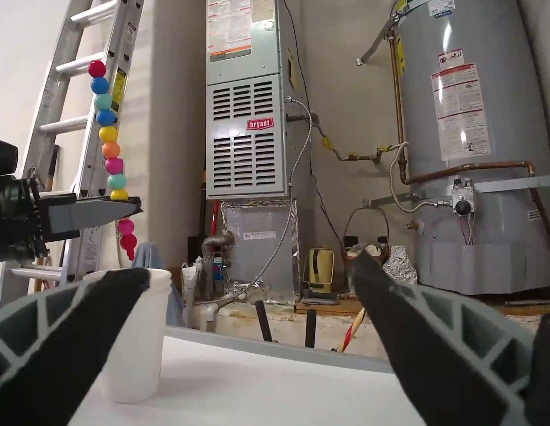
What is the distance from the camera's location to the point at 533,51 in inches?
52.73

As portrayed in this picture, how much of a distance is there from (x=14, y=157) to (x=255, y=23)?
135.9 centimetres

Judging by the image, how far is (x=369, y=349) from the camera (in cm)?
120.9

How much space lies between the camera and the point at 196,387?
34.7 cm

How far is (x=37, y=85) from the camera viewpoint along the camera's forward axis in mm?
1663

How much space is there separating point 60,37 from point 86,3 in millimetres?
293

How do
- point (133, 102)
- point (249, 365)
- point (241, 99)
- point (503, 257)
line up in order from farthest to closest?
point (133, 102), point (241, 99), point (503, 257), point (249, 365)

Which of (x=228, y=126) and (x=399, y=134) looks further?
(x=399, y=134)

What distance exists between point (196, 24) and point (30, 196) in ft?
6.578

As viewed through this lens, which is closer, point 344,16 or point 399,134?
point 399,134

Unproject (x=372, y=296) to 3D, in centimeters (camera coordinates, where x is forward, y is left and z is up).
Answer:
(10.3, -3.0, -2.6)

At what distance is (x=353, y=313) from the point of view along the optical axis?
1249 mm

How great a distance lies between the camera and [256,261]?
152.1cm

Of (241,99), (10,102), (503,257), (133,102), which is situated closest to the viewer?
(503,257)

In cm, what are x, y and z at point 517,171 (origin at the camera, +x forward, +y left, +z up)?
(117.0, -90.7, 14.5)

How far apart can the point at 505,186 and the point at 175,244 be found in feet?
4.758

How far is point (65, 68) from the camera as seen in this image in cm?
133.9

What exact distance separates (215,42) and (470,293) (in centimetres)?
147.0

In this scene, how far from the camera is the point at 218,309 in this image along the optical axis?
1.380 m

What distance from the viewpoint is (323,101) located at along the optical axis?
2.034m

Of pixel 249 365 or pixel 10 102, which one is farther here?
pixel 10 102

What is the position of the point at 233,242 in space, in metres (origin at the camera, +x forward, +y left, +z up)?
(1.550, 0.190, -0.139)

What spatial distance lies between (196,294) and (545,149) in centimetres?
158.8
